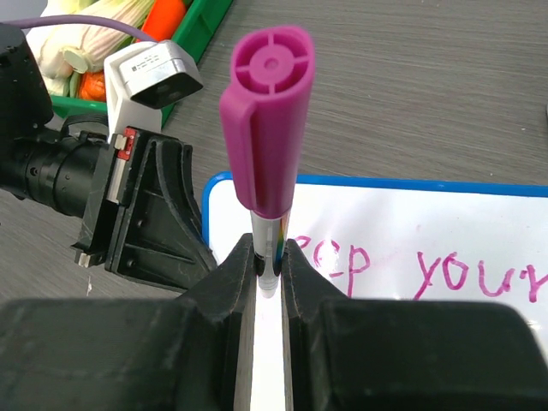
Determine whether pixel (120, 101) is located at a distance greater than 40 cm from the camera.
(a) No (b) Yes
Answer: a
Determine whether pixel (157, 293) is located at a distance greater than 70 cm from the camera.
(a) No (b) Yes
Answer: a
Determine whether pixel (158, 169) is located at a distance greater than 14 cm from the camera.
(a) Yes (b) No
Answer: a
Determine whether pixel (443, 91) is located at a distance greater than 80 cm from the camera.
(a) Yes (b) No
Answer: b
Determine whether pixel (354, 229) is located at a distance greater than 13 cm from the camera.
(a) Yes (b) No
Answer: a
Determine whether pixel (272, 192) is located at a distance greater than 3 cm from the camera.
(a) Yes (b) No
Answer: a
